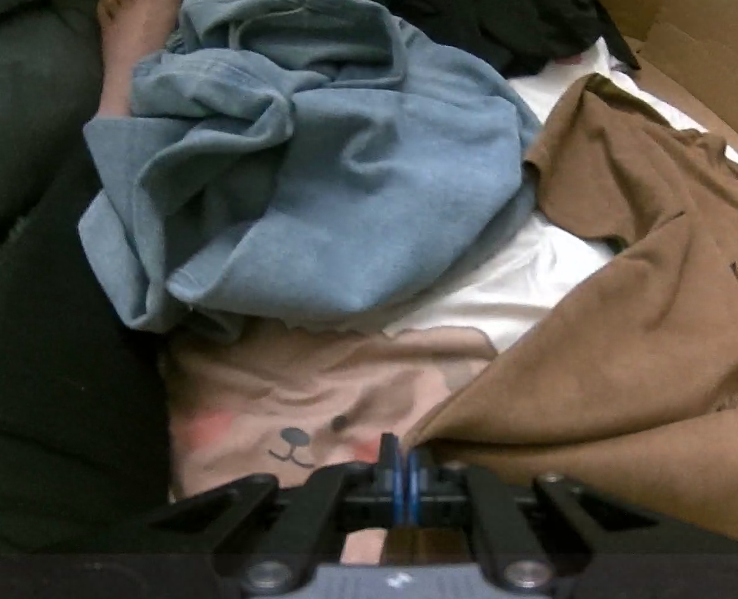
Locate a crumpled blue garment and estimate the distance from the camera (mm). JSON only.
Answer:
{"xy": [296, 171], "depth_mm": 268}

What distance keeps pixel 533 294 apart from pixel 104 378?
27.0 centimetres

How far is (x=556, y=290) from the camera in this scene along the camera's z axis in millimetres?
288

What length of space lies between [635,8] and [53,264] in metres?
0.784

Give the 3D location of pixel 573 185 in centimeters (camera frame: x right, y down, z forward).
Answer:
(16.5, -9.6, 32.3)

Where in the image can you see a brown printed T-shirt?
(671, 349)

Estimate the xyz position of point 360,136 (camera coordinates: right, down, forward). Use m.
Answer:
(-0.007, -0.107, 0.274)

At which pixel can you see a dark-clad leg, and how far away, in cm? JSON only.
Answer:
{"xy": [46, 367], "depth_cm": 17.5}

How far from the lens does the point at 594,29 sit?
371mm

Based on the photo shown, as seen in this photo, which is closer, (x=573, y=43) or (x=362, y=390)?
(x=362, y=390)

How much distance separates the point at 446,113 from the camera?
311 millimetres

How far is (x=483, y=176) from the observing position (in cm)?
28.1

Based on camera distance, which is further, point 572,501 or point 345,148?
point 345,148

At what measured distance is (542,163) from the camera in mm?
295

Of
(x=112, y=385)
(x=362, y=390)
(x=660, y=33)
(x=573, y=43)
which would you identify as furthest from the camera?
(x=660, y=33)

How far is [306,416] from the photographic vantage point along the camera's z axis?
0.242 metres

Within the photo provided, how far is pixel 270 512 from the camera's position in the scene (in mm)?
82

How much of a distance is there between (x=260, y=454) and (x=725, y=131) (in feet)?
2.334

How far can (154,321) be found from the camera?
0.213 metres

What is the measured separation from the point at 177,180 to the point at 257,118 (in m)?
0.056
